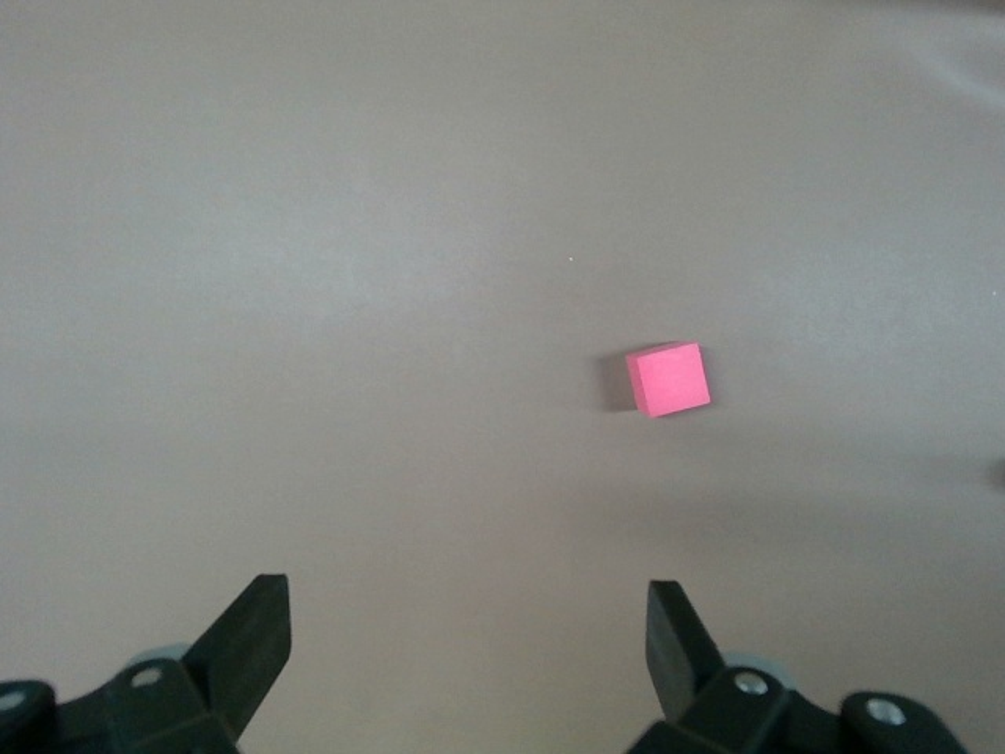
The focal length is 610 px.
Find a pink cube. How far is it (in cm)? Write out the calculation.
Pixel: (668, 373)
Opposite edges: (633, 387), (702, 370)
Span in pixels = √((702 − 633)² + (387 − 370)²) = 71 px
Real span ≈ 6.6 cm
Depth = focal length × real span ÷ span in pixels = 610 × 6.6 ÷ 71 = 56.7 cm
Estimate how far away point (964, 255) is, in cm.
61.4
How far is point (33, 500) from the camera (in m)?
0.664
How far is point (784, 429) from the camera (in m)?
0.636
